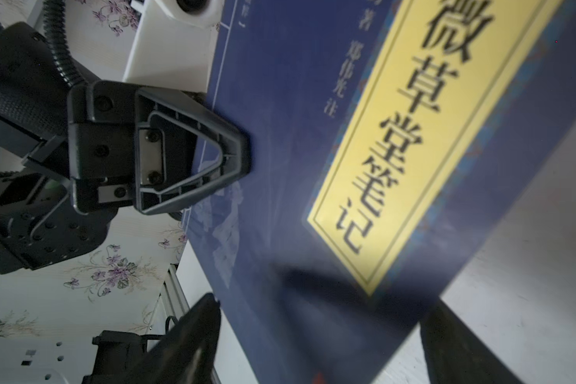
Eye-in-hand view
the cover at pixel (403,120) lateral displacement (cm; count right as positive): +2.2
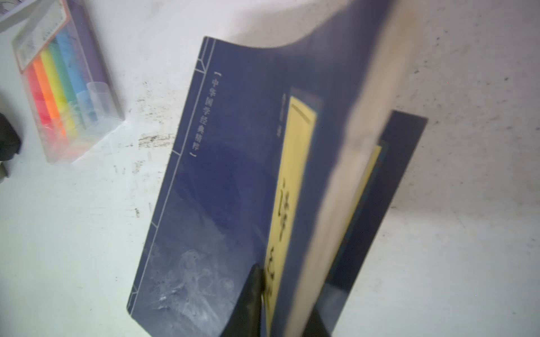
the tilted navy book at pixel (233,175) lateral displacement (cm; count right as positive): -2.2
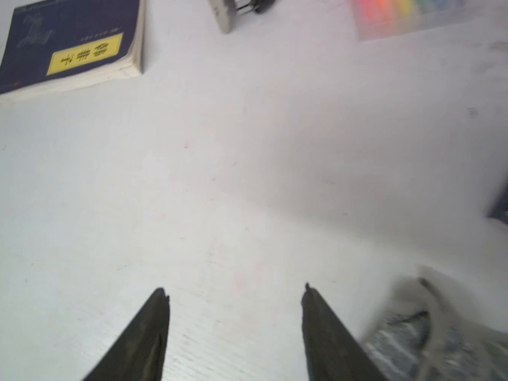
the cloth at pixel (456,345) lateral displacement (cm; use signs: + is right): +14.3
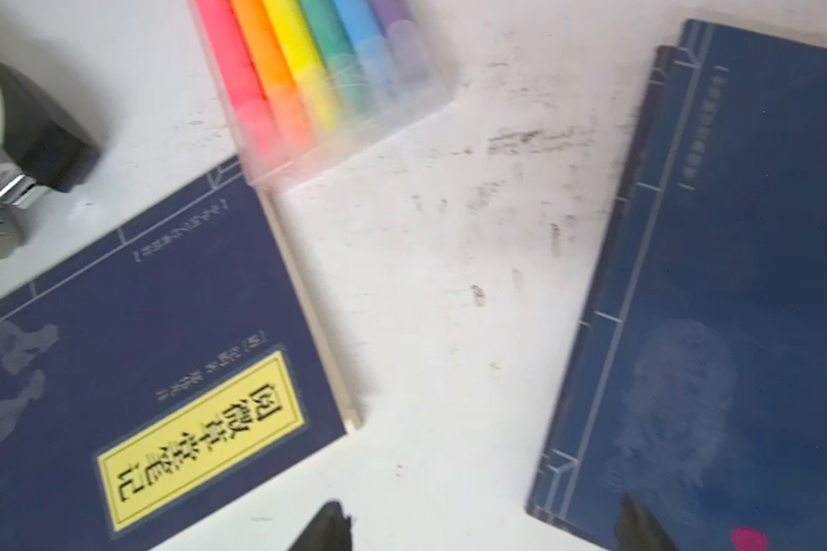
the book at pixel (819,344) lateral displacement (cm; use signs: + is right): +12.1
